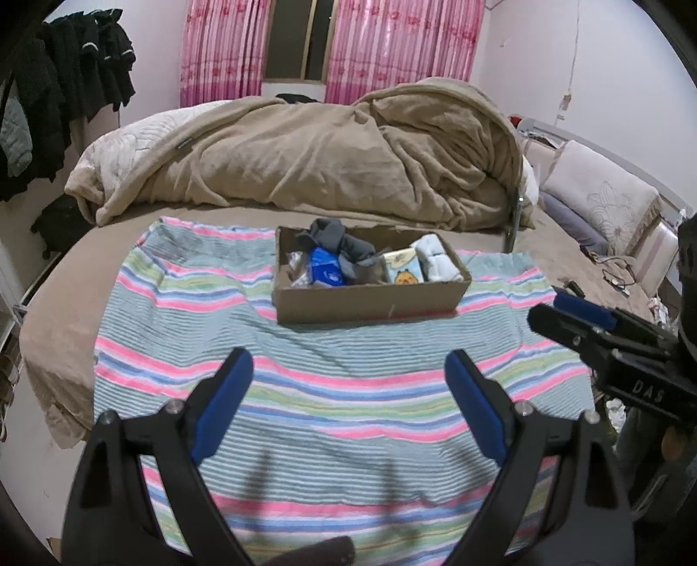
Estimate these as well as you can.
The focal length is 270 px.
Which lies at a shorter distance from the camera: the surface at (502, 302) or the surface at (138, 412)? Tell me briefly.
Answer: The nearer one is the surface at (138, 412).
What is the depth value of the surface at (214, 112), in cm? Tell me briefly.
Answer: Around 53.2 cm.
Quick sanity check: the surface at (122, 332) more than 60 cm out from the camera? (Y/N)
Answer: N
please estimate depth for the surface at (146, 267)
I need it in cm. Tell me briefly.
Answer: Somewhere near 32.0 cm.
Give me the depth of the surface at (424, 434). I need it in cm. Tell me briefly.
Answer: 23.3 cm or so.
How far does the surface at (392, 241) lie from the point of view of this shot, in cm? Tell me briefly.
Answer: It's 41.2 cm away.
